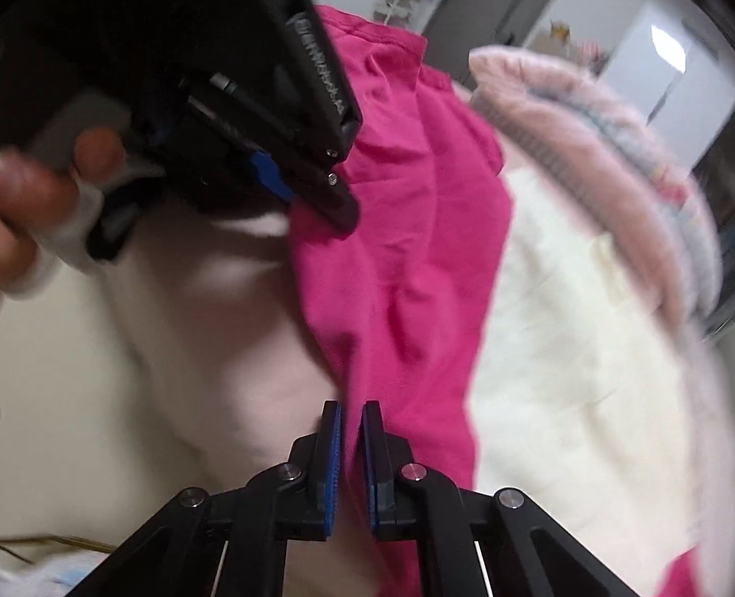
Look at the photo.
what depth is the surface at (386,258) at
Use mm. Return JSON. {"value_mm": 148}
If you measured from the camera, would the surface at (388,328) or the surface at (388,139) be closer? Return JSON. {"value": "surface at (388,328)"}
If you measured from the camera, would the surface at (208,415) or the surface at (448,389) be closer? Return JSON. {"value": "surface at (208,415)"}
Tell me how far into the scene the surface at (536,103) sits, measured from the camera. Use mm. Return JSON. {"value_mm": 654}
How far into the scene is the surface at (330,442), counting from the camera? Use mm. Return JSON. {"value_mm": 82}
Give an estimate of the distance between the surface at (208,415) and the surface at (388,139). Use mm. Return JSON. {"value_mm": 166}
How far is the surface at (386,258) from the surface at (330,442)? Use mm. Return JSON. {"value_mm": 91}
